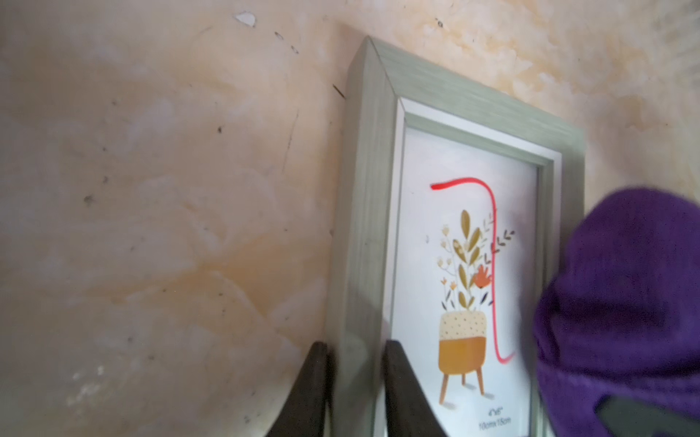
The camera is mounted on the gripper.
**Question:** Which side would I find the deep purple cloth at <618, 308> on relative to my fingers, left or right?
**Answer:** I'd say right.

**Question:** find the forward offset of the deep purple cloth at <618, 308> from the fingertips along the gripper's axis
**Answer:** 1.4 centimetres.

